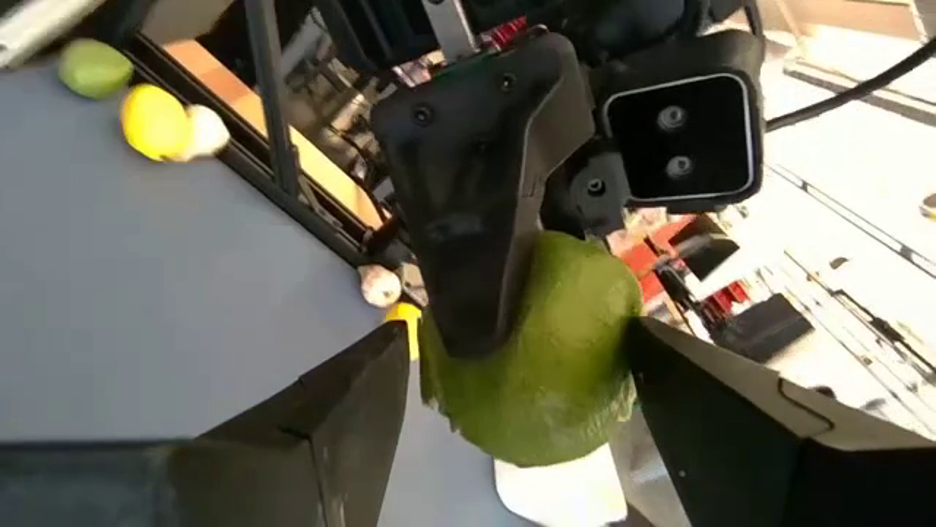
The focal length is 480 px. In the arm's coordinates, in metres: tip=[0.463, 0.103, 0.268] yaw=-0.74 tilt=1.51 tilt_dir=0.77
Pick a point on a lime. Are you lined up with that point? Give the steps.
Lime: at (544, 352)
Where the gripper would land if lowered straight down: (512, 346)
Offset right in the picture ≈ -0.004 m
Offset up in the picture ≈ -0.016 m
Picture right, in the arm's axes = (cos(yaw), sin(yaw)) = (cos(-0.74), sin(-0.74)) = (0.738, -0.674)
Picture up, in the arm's axes = (-sin(yaw), cos(yaw)) = (0.674, 0.738)
Move = offset right × picture right + offset up × picture up = -0.004 × (0.738, -0.674) + (-0.016) × (0.674, 0.738) = (-0.014, -0.009) m
New position = tip + move = (0.463, 0.103) + (-0.014, -0.009) = (0.449, 0.094) m
Distance to move = √((-0.014)² + (-0.009)²) = 0.017 m
Lined up (within 0.02 m)? 0.017 < 0.02, so yes
